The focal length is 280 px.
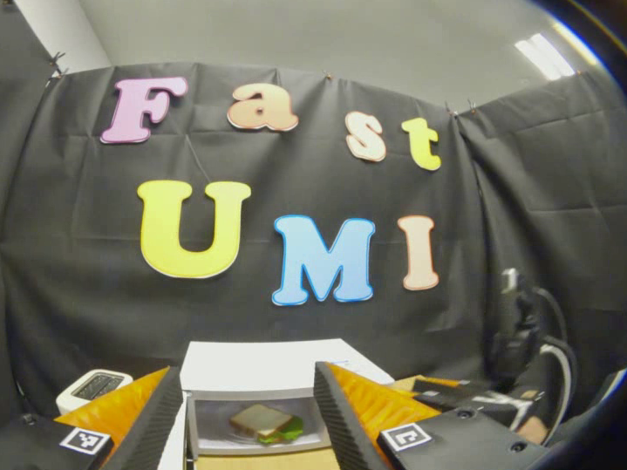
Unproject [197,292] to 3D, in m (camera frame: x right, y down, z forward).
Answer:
(-0.337, 0.195, 0.753)

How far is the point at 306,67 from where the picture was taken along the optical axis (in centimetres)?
211.8

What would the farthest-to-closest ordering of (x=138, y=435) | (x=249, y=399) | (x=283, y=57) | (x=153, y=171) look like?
(x=283, y=57), (x=153, y=171), (x=249, y=399), (x=138, y=435)

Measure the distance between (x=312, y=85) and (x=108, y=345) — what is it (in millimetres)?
1377

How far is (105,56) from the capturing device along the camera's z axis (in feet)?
4.927

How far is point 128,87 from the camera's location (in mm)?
777

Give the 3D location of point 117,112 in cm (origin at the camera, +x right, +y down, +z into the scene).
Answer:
(-68.5, -54.0, 74.6)

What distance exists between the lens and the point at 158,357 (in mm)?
651

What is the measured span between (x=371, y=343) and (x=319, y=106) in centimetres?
106.5

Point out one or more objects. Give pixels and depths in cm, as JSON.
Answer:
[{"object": "sandwich", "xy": [264, 423], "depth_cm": 53.1}, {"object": "white microwave", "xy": [266, 366], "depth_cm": 54.3}]

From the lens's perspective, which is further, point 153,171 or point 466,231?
point 466,231

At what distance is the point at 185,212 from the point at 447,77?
8.837ft

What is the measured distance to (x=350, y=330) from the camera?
919mm

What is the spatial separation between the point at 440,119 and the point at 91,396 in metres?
1.938

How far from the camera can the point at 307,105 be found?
1.045 meters

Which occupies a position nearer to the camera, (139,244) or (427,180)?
(139,244)

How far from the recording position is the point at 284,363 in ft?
1.866

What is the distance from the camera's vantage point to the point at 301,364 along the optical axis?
0.567 m
